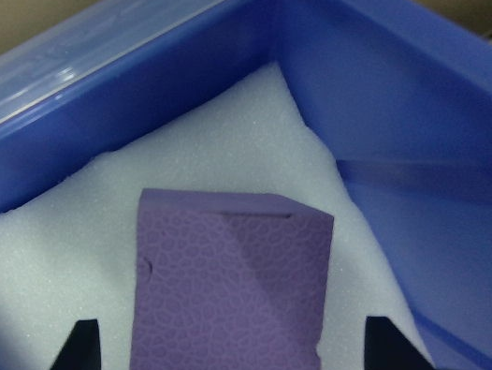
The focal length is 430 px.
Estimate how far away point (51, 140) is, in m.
0.16
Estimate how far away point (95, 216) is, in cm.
18.3
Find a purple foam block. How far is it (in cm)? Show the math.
Pixel: (225, 293)
Edge pixels: (136, 292), (323, 303)
Apparent span = √((323 - 136)² + (303 - 292)²) = 187 px
Actual span ≈ 5.6 cm
Depth = focal length × actual span / apparent span = 430 × 5.6 / 187 = 12.9 cm
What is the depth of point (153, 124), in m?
0.19
